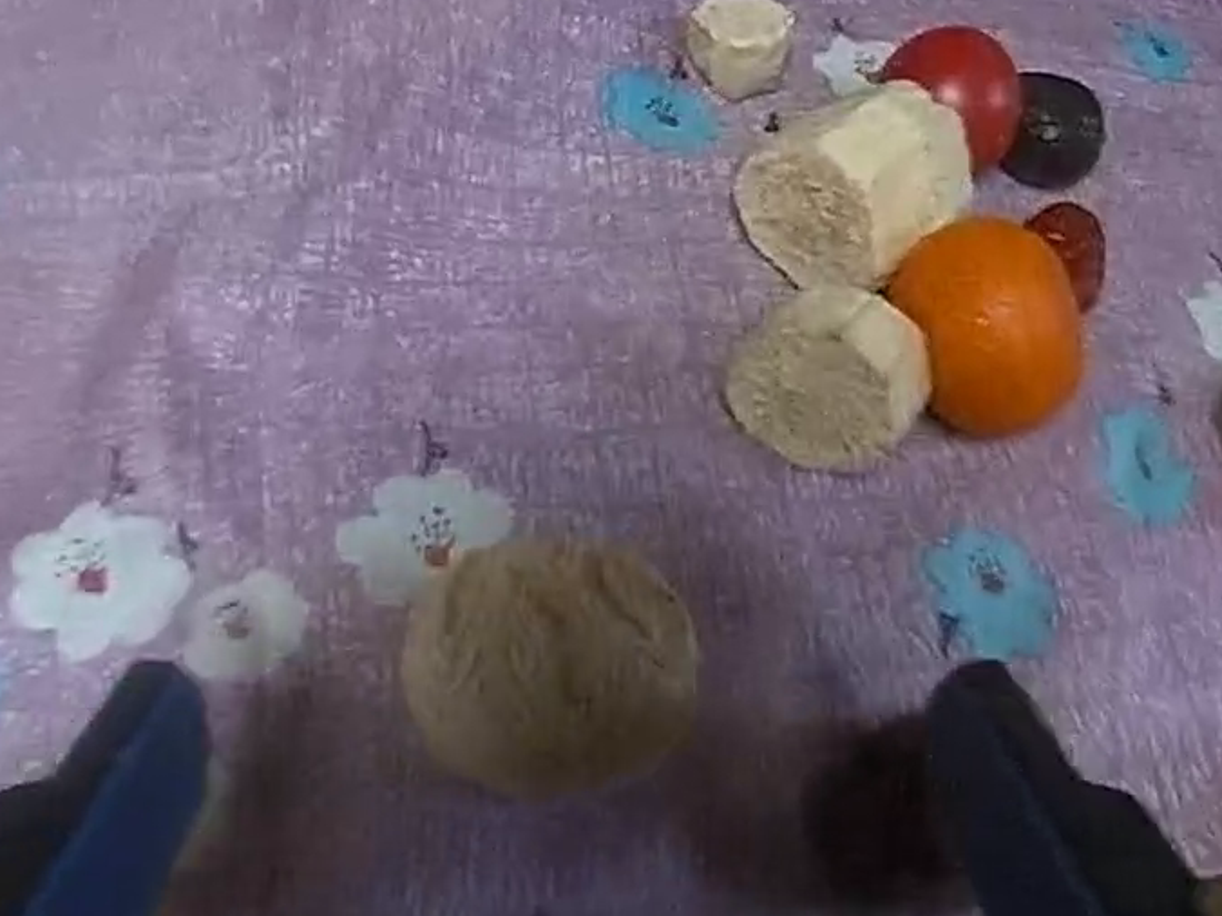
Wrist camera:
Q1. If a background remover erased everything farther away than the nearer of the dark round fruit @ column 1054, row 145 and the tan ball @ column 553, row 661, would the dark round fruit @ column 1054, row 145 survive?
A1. No

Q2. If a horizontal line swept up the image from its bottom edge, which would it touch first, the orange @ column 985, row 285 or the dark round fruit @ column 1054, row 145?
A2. The orange

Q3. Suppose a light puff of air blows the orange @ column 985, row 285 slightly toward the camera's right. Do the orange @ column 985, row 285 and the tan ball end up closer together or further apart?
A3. Further apart

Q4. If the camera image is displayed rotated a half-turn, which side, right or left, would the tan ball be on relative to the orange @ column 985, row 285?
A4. Right

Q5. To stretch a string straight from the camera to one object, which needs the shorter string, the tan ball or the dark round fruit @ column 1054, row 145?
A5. The tan ball

